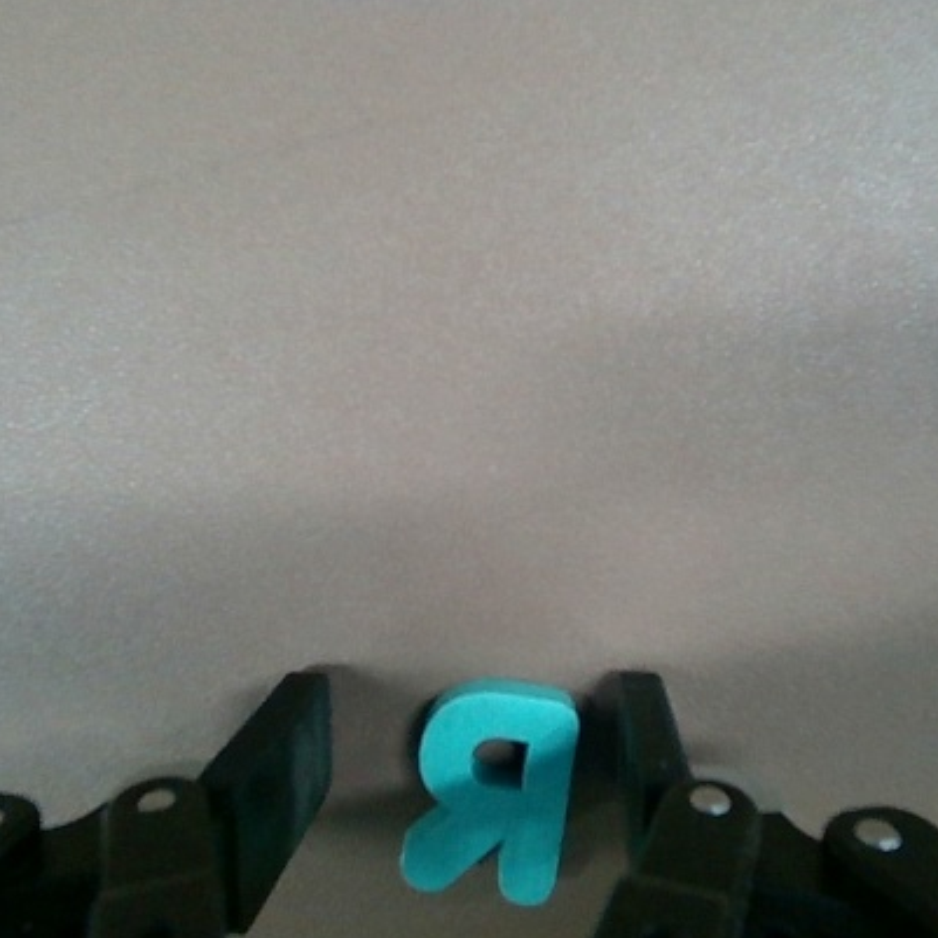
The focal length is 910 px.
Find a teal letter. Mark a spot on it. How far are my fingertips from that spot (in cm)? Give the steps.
Where the fingertips would meet: at (469, 743), depth ≈ 16.4 cm
Teal letter: at (485, 810), depth ≈ 14.6 cm
Forward = object depth − fingertip depth = 14.6 − 16.4 = -1.8 cm
Right of the fingertips ≈ 0.4 cm
Down from the fingertips ≈ 0.4 cm
Distance = √(forward² + right² + down²) = √((-1.8)² + 0.4² + 0.4²) = 1.9 cm
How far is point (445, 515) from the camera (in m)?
0.152
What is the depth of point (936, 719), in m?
0.154
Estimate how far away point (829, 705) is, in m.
0.153
